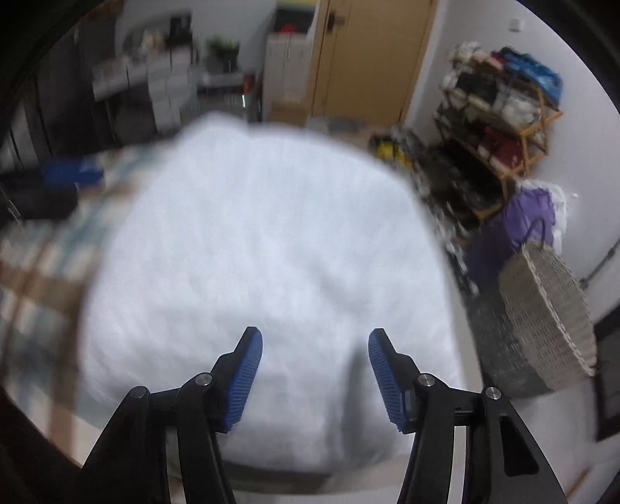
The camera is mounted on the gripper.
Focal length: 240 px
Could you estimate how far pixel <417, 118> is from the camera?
The camera is 171.6 centimetres from pixel <417, 118>.
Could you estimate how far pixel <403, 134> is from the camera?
The camera is 156.0 centimetres from pixel <403, 134>.
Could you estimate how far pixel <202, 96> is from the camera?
The camera is 104.4 centimetres from pixel <202, 96>.
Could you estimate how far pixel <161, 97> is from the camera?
The camera is 112.1 centimetres from pixel <161, 97>.
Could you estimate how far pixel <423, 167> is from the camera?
The camera is 130.9 centimetres from pixel <423, 167>.
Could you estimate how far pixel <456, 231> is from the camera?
The camera is 96.8 centimetres from pixel <456, 231>.
